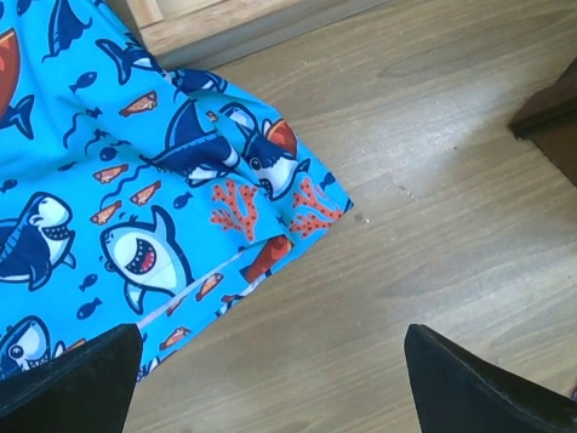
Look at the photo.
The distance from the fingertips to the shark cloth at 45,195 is 240mm.
